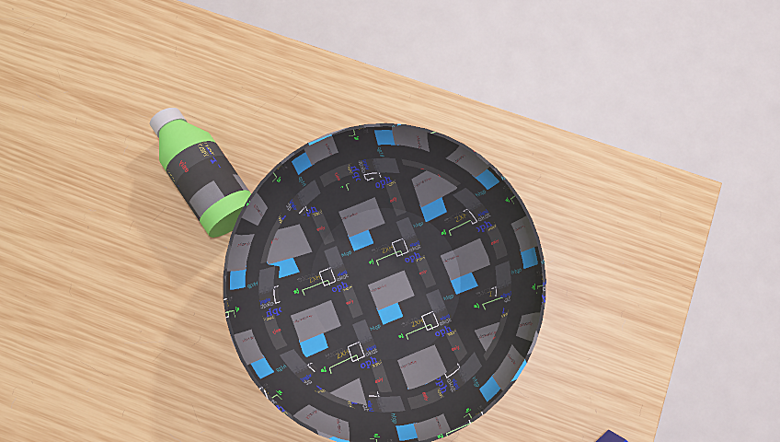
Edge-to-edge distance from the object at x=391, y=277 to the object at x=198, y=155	2.3 centimeters
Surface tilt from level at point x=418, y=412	57 deg
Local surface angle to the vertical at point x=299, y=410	15 deg
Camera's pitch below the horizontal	81 deg
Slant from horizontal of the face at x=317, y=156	69 deg
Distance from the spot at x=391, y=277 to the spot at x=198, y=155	20.6 centimeters
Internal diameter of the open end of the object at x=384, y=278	25.0 centimeters
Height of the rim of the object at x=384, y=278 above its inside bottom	8.0 centimeters
